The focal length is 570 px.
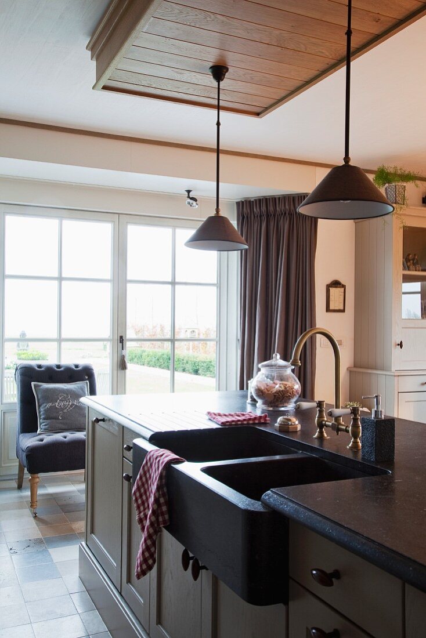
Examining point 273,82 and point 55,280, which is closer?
point 273,82

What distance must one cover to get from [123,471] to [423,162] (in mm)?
3549

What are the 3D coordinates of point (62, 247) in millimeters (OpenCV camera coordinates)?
(-1193, -565, 4531)

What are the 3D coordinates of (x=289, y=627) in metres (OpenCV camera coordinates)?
(0.16, 0.67, 1.23)

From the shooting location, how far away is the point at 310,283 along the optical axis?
4.61 meters

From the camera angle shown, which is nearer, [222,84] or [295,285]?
[222,84]

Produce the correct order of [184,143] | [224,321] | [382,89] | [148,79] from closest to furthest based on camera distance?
[148,79]
[382,89]
[184,143]
[224,321]

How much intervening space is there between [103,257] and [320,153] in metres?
1.89

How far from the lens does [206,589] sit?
5.11ft

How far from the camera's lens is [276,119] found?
11.7ft

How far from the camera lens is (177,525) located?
5.17ft

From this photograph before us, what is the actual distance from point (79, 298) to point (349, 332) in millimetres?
2275

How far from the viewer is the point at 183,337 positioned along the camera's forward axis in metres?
4.90

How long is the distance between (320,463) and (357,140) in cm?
286

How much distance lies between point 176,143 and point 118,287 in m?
1.27

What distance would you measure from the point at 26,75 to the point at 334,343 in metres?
2.16

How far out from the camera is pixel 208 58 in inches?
94.6

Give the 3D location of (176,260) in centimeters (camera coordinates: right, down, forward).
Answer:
(-31, -50, 487)

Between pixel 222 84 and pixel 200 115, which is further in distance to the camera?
pixel 200 115

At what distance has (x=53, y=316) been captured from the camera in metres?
4.51

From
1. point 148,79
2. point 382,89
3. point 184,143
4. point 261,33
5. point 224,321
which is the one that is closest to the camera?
point 261,33

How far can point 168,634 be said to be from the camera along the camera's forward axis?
1.82m

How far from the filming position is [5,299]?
4.36 metres
